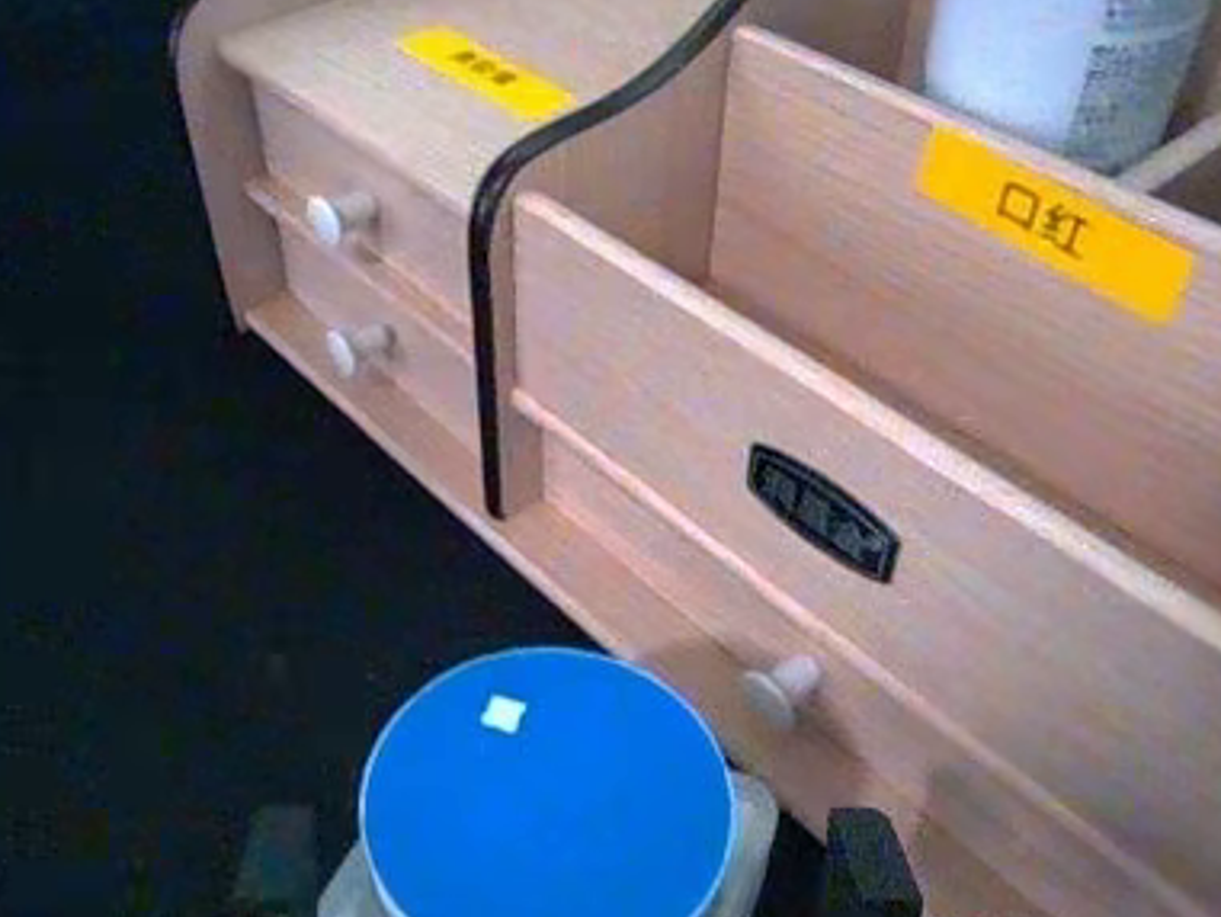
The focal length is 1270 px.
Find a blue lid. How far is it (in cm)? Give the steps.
Location: (543, 793)
Endpoints: (363, 814), (732, 814)
Size in the image = 732 - 363 = 369 px
True size ~ 5.2 cm
Depth = focal length * true size / size in the image = 1270 * 5.2 / 369 = 17.9 cm
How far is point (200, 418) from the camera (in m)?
0.328
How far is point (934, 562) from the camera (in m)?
0.186
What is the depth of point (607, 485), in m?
0.262
